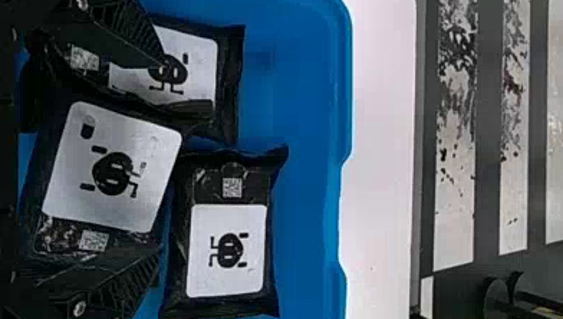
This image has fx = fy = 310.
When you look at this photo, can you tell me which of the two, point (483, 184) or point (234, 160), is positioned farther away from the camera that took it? point (483, 184)
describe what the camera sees Black plastic packets with white labels and dark printed figures sit in a blue bin, with gripper fingers reaching in from the left and a black and white striped surface off to the right.
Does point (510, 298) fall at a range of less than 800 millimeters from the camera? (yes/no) no
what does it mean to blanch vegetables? boil them briefly, then cool in ice water
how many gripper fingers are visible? two fingers
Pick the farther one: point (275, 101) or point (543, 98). point (543, 98)
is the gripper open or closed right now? The gripper is open, with its two fingers spread apart.
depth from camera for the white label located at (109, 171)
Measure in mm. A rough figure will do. about 180 millimeters
